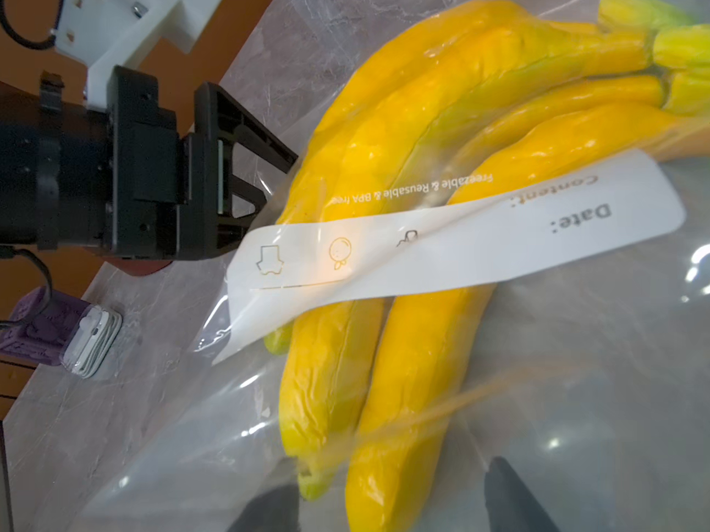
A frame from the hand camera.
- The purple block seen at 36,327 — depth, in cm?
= 40.0
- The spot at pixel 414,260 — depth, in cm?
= 12.5
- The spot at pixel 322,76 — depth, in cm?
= 36.6
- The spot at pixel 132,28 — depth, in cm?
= 18.7
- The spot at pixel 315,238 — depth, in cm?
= 15.0
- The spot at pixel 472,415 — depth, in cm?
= 14.5
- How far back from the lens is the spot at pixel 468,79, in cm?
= 14.6
